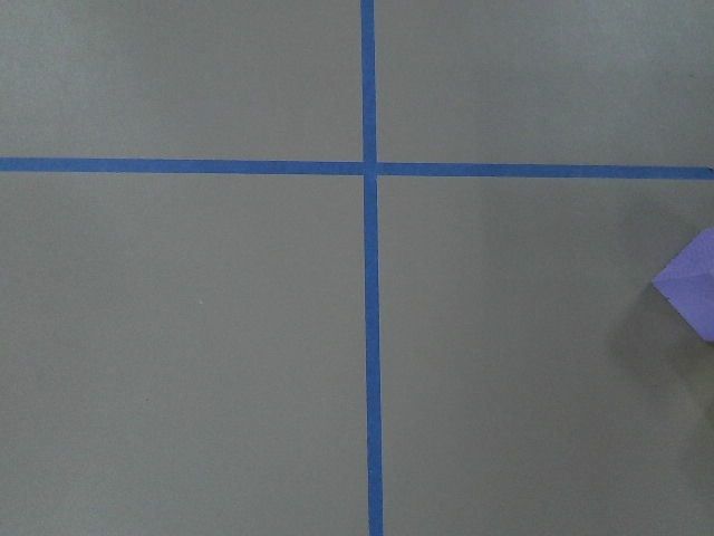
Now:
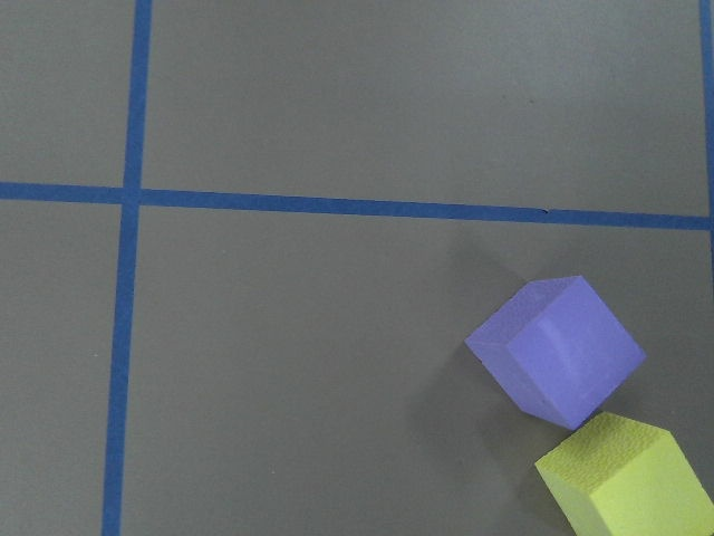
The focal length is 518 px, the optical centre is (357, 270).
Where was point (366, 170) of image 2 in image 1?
[556, 139]
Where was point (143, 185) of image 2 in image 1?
[379, 159]
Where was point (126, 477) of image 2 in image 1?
[382, 397]
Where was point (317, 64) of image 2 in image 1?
[509, 53]
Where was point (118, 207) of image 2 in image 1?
[361, 178]
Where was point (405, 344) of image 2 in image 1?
[600, 285]
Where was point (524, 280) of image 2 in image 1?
[698, 229]
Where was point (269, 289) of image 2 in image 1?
[484, 241]
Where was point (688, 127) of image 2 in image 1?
out of view
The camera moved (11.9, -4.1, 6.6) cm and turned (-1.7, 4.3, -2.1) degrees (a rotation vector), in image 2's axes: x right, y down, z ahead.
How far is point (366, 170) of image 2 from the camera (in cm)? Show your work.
Same point in image 1: (556, 139)
Lens distortion: small
Without the rotation = (556, 139) rotated by (1.7, -4.3, 2.1) degrees = (519, 133)
Shift in x = 519 - 366 = 153 px
Pixels from centre = 519 - 357 = 162 px
Depth = (focal length * move right - pixels from centre * move ahead) / shift = (518 * 11.9 - 162 * 6.6) / 153 = (6164.2 - 1069.2) / 153 = 5095 / 153 = 33.3 cm
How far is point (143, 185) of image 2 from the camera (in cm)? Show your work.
Same point in image 1: (379, 159)
Lens distortion: small
Without the rotation = (379, 159) rotated by (1.7, -4.3, 2.1) degrees = (344, 143)
Shift in x = 344 - 143 = 201 px
Pixels from centre = 344 - 357 = -13 px
Depth = (focal length * move right - pixels from centre * move ahead) / shift = (518 * 11.9 - (-13) * 6.6) / 201 = (6164.2 - (-85.8)) / 201 = 6250 / 201 = 31.1 cm
